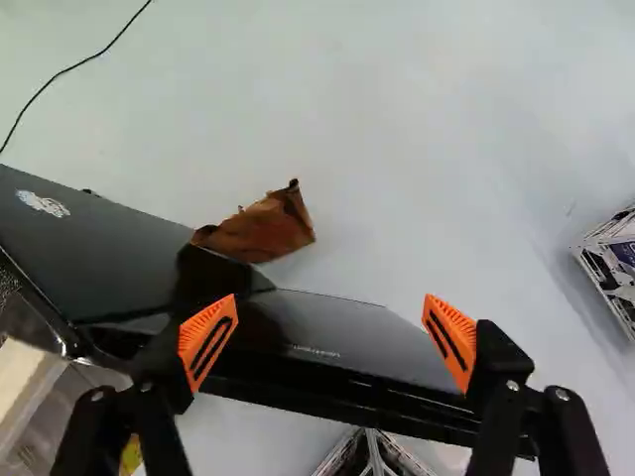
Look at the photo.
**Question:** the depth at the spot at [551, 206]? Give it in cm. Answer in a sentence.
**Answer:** The camera sees the spot at [551, 206] at a depth of 102.6 cm.

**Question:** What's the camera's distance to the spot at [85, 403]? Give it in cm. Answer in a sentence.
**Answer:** The spot at [85, 403] sits 9.6 cm from the camera.

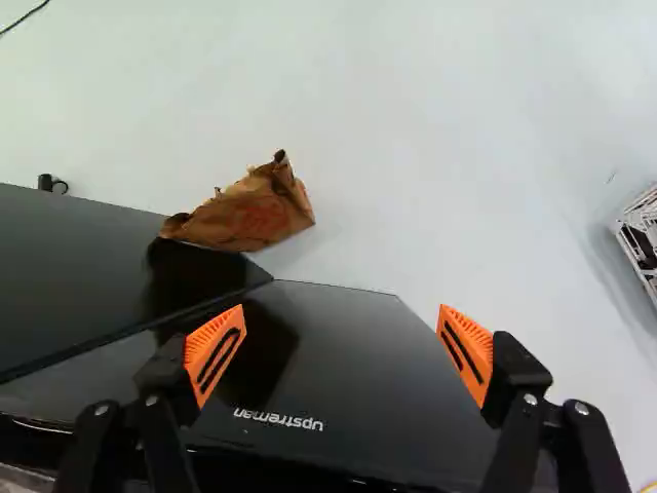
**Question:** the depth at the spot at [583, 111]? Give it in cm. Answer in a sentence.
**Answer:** The camera sees the spot at [583, 111] at a depth of 89.2 cm.

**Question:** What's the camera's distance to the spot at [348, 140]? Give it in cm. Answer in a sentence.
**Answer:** The spot at [348, 140] sits 93.7 cm from the camera.

